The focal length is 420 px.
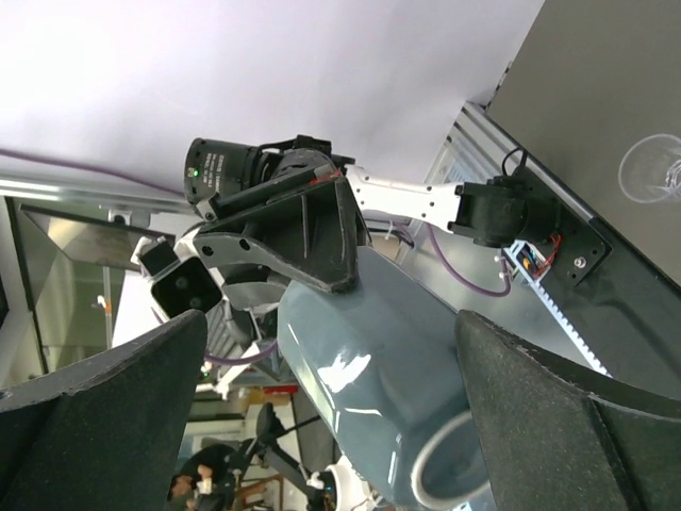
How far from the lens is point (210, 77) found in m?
0.651

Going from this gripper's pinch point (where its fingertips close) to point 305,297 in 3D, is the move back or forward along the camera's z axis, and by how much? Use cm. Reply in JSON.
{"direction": "forward", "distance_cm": 5.5}

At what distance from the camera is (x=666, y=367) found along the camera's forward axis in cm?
42.4

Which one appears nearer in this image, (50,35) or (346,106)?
(50,35)

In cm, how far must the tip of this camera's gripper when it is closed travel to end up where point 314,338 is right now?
4.3

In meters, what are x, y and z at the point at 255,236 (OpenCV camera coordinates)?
(-0.049, -0.013, 0.240)

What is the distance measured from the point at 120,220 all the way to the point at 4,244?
3.589 meters

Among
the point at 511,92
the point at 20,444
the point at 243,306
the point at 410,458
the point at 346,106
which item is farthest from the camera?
the point at 346,106

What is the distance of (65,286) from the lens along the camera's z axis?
3550 millimetres

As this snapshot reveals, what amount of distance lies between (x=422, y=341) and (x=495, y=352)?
0.143ft

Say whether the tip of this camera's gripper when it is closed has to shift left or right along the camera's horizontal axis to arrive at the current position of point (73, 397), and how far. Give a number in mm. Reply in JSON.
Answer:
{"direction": "left", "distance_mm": 44}

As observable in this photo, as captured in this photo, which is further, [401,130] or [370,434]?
[401,130]

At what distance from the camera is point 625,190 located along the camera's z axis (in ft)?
1.580

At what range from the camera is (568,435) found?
77 millimetres

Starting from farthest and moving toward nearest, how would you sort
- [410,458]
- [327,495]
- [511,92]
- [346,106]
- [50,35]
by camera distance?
1. [327,495]
2. [346,106]
3. [511,92]
4. [50,35]
5. [410,458]

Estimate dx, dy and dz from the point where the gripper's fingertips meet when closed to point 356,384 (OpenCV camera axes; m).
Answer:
(0.010, 0.027, 0.006)

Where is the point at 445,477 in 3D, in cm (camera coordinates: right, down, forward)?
(3.7, 7.7, 14.6)

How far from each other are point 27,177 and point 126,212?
15.6 centimetres

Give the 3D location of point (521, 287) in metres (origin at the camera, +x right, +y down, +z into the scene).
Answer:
(0.269, 0.043, 0.616)

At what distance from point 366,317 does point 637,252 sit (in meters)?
0.443

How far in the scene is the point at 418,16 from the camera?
0.664 m

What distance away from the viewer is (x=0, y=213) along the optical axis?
326.5 cm

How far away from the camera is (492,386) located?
11.3cm

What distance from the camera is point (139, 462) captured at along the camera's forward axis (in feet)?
0.323

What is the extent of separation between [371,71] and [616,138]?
1.281 ft

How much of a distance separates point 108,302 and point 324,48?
11.674 ft

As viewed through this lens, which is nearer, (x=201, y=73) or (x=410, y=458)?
(x=410, y=458)
